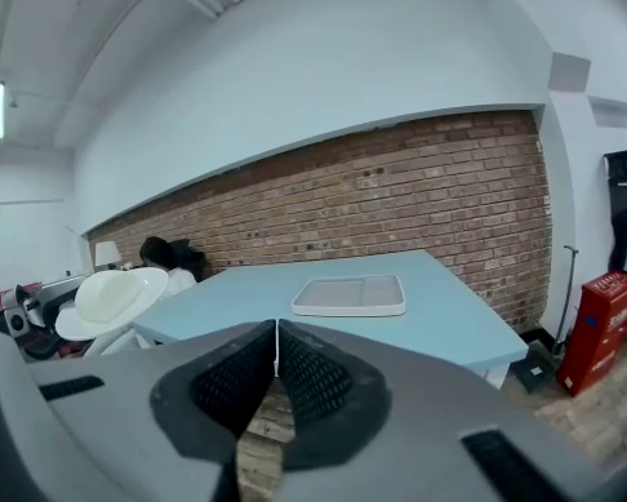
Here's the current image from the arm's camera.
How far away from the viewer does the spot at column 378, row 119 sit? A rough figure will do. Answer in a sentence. The spot at column 378, row 119 is at a depth of 80 centimetres.
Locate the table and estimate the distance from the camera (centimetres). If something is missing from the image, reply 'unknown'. column 370, row 324, 48 centimetres
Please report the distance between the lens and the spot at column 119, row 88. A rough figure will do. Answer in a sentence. The photo places the spot at column 119, row 88 at a depth of 105 centimetres.
